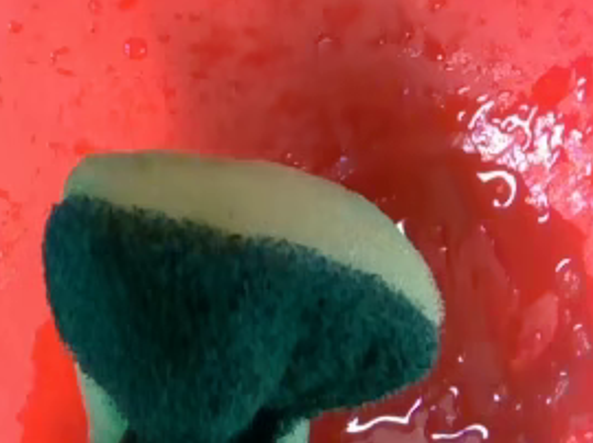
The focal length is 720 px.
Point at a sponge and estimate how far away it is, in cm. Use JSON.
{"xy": [247, 303], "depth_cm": 8.1}
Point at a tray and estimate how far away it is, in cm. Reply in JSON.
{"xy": [471, 3], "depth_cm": 20.2}
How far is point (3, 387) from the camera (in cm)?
18.4
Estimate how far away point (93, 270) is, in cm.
8.3
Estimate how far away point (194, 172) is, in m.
0.088
